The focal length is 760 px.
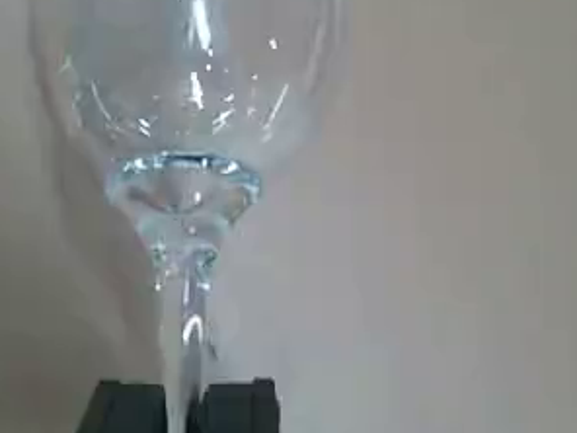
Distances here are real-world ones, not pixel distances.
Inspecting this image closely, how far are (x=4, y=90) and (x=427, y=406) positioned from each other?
0.791 feet

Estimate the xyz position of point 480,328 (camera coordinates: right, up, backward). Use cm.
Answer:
(8.9, -5.2, -36.2)

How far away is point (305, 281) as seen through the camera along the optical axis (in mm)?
350

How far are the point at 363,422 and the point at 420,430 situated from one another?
2.6 cm

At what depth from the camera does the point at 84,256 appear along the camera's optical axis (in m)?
0.33

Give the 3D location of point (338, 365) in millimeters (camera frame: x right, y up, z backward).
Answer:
(22, -67, -347)

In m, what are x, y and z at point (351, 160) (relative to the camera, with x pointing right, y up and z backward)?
(0.030, 0.027, -0.362)

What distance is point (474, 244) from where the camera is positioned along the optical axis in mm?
368

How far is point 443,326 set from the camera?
35.9 centimetres

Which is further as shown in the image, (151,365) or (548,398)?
(548,398)

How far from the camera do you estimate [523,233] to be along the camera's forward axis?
373 mm

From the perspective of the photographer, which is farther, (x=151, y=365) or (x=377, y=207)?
(x=377, y=207)

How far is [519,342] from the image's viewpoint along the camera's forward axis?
364 millimetres

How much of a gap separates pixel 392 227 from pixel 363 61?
82mm

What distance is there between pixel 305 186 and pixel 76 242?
0.354ft

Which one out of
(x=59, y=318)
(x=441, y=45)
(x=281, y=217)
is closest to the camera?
(x=59, y=318)

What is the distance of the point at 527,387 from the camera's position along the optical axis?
362mm

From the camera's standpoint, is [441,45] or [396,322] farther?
[441,45]

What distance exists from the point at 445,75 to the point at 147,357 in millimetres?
198

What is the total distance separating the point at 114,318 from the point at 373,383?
0.12 meters

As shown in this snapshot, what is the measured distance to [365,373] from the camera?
0.35 meters

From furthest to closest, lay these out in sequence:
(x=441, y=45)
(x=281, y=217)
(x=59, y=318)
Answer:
(x=441, y=45), (x=281, y=217), (x=59, y=318)

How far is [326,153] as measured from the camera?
360mm
